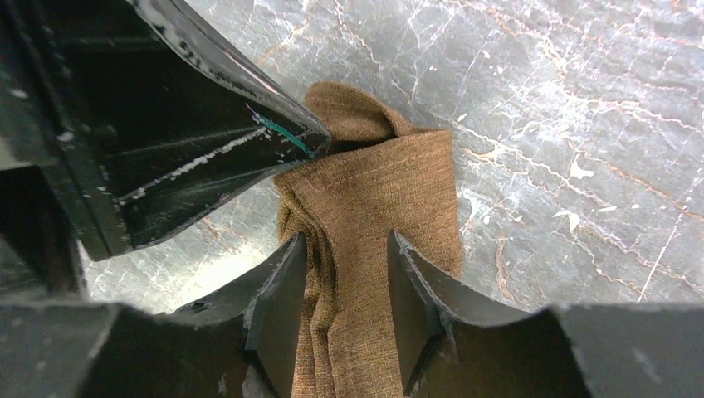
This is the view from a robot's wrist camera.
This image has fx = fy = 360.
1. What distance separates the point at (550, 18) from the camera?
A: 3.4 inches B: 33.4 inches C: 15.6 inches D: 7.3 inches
D
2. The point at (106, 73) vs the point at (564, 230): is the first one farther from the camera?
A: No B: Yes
A
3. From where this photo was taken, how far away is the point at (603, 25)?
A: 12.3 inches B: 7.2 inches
B
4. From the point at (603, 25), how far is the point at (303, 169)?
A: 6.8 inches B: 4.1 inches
A
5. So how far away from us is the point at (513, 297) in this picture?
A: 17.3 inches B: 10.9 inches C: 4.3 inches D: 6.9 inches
D
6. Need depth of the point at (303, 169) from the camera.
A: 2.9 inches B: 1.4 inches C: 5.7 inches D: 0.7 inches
C
